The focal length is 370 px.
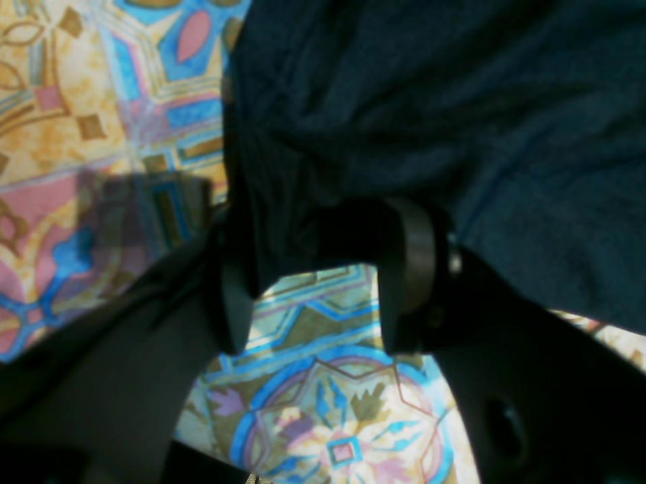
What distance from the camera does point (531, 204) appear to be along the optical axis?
13.0 cm

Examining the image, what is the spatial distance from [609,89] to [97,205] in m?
0.186

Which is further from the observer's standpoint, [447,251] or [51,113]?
[51,113]

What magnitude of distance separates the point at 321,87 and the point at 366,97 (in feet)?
0.051

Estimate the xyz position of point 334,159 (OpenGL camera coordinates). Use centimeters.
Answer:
(0.4, 2.7, -12.0)

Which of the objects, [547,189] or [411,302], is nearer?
[411,302]

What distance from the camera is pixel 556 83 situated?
0.128 meters

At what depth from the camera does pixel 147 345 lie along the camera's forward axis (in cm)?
6.9

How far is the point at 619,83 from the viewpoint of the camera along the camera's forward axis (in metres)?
0.130

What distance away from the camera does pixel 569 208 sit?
13.2cm

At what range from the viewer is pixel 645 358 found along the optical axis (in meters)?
0.138

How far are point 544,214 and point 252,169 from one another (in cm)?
10.5

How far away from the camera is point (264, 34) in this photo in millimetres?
123

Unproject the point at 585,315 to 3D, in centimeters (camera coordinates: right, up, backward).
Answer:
(9.9, -2.8, -13.4)

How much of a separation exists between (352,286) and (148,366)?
0.262 ft

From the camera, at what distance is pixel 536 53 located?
0.125 metres

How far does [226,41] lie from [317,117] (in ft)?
0.134

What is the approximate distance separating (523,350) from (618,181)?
111 millimetres

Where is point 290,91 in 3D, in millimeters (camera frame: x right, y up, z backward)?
(-11, 49, -120)

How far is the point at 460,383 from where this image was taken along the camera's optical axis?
0.083 metres

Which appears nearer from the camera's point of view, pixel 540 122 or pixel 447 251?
pixel 447 251
